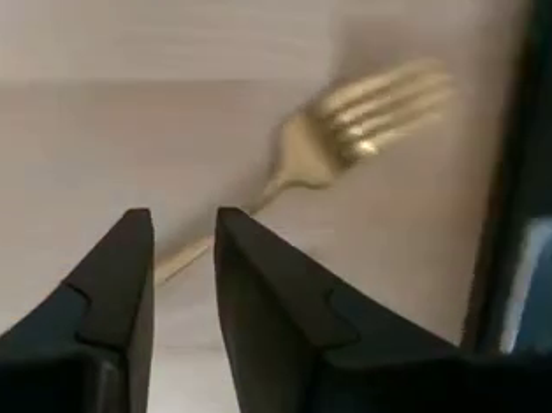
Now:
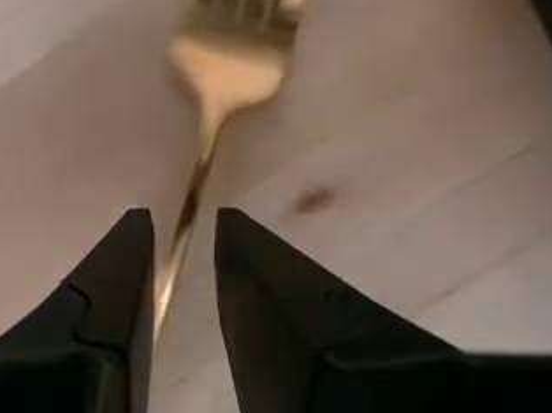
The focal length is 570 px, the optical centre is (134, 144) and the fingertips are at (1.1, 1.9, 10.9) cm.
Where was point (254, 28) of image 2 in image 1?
[331, 148]
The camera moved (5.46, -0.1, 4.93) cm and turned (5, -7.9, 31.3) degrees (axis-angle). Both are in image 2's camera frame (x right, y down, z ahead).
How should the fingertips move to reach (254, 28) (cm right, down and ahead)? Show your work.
In image 1: (331, 148)
Lens distortion: small
With the camera's turn undone = (331, 148) rotated by (-5, 7.9, -31.3) degrees = (404, 67)
Parallax in x = 404 - 254 = 150 px
Pixels from centre = 404 - 134 = 270 px
Depth = (focal length * move right - pixels from centre * move ahead) / parallax = (570 * 5.46 - 270 * 4.93) / 150 = (3112.2 - 1331.1) / 150 = 1781.1 / 150 = 11.9 cm
Right of the camera = (x - centre x) * depth / focal length = (254 - 134) * 11.9 / 570 = 2.5 cm
Down from the camera = (y - centre y) * depth / focal length = (28 - 144) * 11.9 / 570 = -2.4 cm
From the fingertips = (right, down, depth) - fingertips = (2.5, -2.4, 11.9) - (1.1, 1.9, 10.9) = (1.4, -4.3, 1.0) cm
Would closing now pinch that exact spot? no
